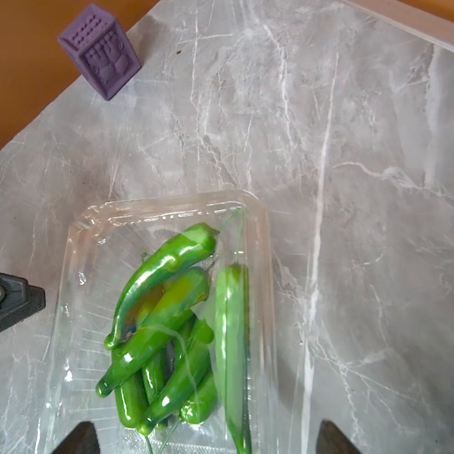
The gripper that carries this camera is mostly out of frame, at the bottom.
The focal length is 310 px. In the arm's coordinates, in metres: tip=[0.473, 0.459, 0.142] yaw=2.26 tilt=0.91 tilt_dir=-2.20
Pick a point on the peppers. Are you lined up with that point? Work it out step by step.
Peppers: pixel (169, 317)
Spot straight below the gripper: (263, 422)
Error right in the image ≈ -0.049 m
Error up in the image ≈ 0.056 m
Image right, in the arm's axes = (cos(yaw), sin(yaw)) = (cos(2.26), sin(2.26)) = (-0.636, 0.772)
Image up, in the arm's axes = (-sin(yaw), cos(yaw)) = (-0.772, -0.636)
Move = error right · image right + error up · image up = -0.049 · (-0.636, 0.772) + 0.056 · (-0.772, -0.636) = (-0.012, -0.073) m
New position = tip + move = (0.473, 0.459) + (-0.012, -0.073) = (0.461, 0.386) m
Length of the move = √((-0.012)² + (-0.073)²) = 0.074 m
Lined up (within 0.02 m)? 0.074 ≥ 0.02, so no
